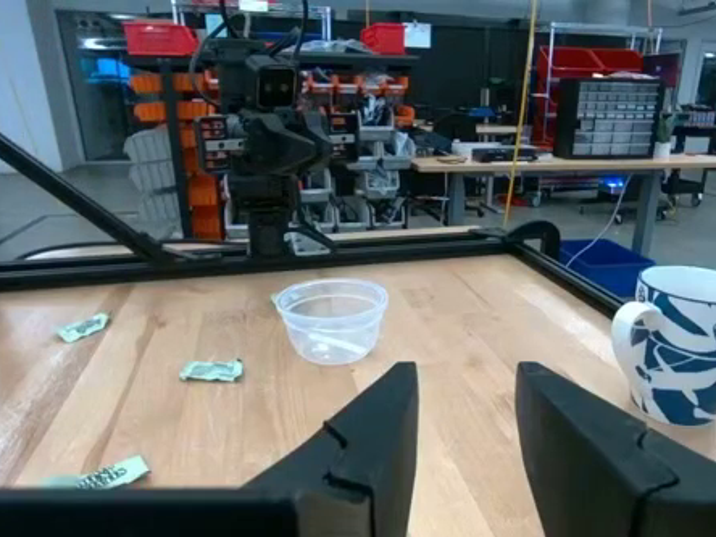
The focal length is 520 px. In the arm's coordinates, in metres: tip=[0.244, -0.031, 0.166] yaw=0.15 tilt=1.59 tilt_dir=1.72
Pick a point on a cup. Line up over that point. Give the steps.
Cup: at (686, 328)
Where the gripper would land: below the image
Offset right in the image ≈ 0.180 m
Offset up in the image ≈ 0.238 m
Image right, in the arm's axes = (cos(yaw), sin(yaw)) = (cos(0.15), sin(0.15)) = (0.989, 0.149)
Image up, in the arm's axes = (-sin(yaw), cos(yaw)) = (-0.149, 0.989)
Move = offset right × image right + offset up × image up = 0.180 × (0.989, 0.149) + 0.238 × (-0.149, 0.989) = (0.143, 0.262) m
New position = tip + move = (0.244, -0.031) + (0.143, 0.262) = (0.387, 0.231) m
Length of the move = √(0.143² + 0.262²) = 0.298 m
Lined up before the move (within 0.02 m)? 0.298 ≥ 0.02, so no
